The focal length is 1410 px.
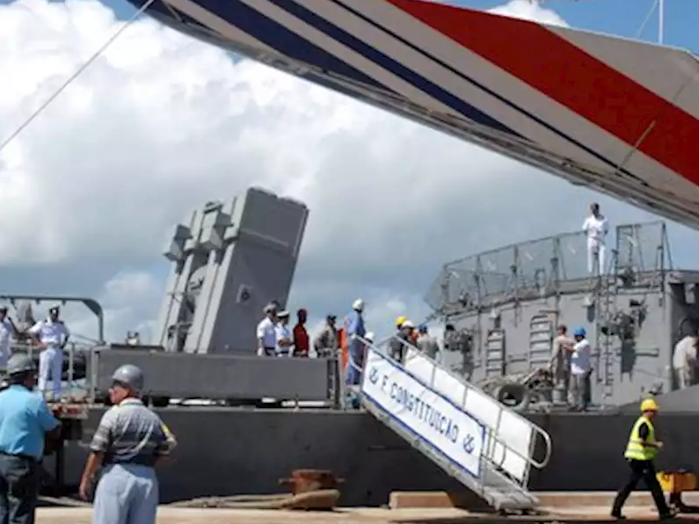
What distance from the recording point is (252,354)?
18.5 meters

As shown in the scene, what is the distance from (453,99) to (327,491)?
17.4ft

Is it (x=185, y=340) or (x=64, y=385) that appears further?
(x=185, y=340)

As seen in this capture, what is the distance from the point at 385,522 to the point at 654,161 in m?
4.96

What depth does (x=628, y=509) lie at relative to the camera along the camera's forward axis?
60.6ft

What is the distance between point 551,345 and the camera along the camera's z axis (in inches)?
911

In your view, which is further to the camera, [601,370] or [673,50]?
[601,370]

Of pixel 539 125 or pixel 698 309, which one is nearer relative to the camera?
pixel 539 125

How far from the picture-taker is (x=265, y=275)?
21059mm

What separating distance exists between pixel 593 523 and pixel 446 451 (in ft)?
6.54

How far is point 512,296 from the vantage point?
24.5 m

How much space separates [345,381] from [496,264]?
6920 millimetres

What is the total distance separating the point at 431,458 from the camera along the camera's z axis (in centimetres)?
1737

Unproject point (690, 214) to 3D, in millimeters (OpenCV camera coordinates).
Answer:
(3891, -537, 15931)

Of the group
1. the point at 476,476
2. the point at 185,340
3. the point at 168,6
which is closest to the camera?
the point at 168,6

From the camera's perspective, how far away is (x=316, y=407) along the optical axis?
61.4 ft

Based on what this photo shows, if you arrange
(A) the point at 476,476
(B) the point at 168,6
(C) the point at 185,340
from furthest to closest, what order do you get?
(C) the point at 185,340 > (A) the point at 476,476 > (B) the point at 168,6

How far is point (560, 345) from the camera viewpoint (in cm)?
2095

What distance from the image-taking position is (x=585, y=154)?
1498cm

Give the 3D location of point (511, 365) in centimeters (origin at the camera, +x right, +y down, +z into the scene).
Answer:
(278, 178, 2418)

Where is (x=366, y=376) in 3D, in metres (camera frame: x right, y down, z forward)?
(0.22, 1.48, 18.24)

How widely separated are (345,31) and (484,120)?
5.89ft

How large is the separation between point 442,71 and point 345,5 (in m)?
1.22
